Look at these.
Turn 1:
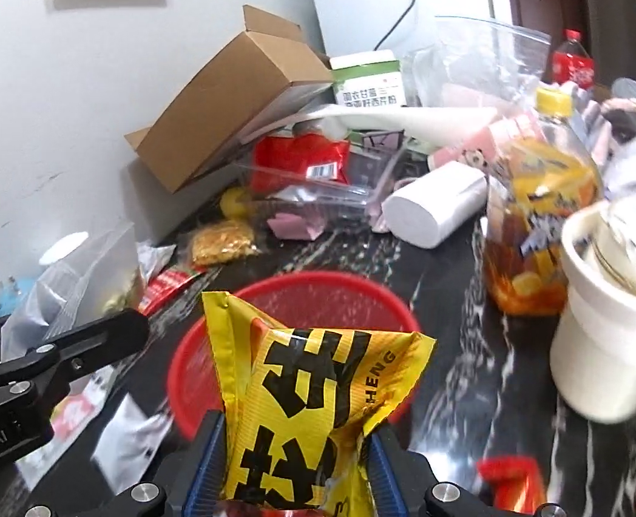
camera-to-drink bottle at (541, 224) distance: 25.1 cm
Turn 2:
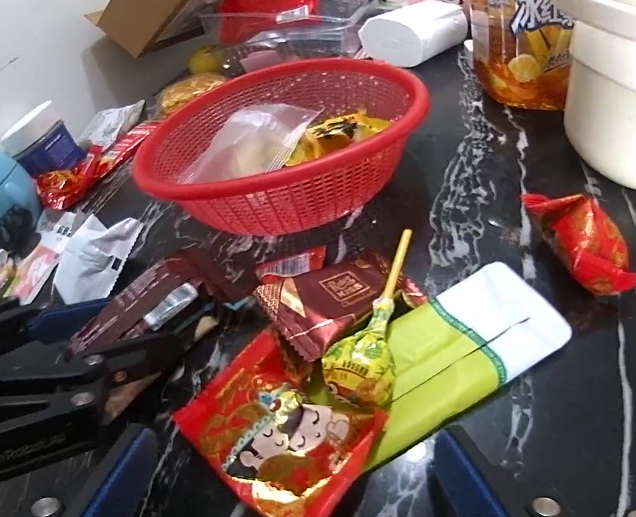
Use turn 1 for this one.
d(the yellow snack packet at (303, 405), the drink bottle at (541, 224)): 24.5 cm
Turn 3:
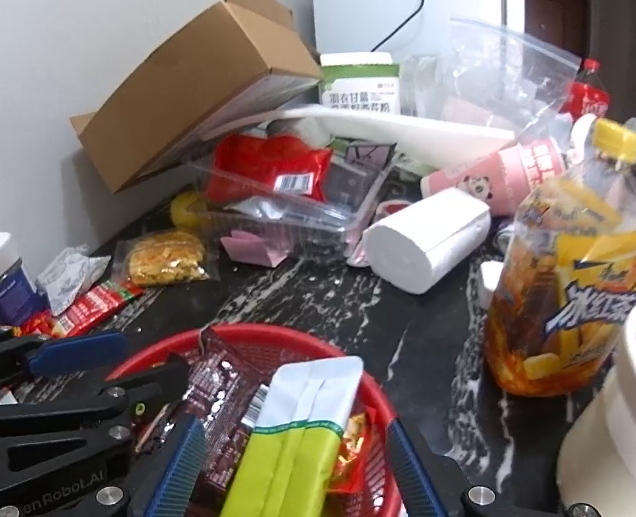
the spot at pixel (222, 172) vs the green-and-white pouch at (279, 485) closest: the green-and-white pouch at (279, 485)
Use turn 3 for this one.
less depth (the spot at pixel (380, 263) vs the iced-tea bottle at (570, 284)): the iced-tea bottle at (570, 284)
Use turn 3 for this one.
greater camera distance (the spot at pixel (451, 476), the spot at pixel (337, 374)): the spot at pixel (337, 374)
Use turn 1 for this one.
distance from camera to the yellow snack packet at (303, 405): 9.4 cm
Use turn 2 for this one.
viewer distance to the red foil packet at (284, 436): 10.9 cm
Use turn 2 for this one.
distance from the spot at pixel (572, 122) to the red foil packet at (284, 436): 26.4 cm
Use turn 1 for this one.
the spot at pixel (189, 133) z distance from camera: 43.5 cm
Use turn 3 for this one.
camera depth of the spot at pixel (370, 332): 30.2 cm
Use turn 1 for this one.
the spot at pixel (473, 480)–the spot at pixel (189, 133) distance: 46.5 cm
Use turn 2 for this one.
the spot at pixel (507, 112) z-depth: 27.5 cm
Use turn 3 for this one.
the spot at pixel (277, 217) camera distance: 39.2 cm
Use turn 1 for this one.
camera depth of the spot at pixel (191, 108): 41.5 cm
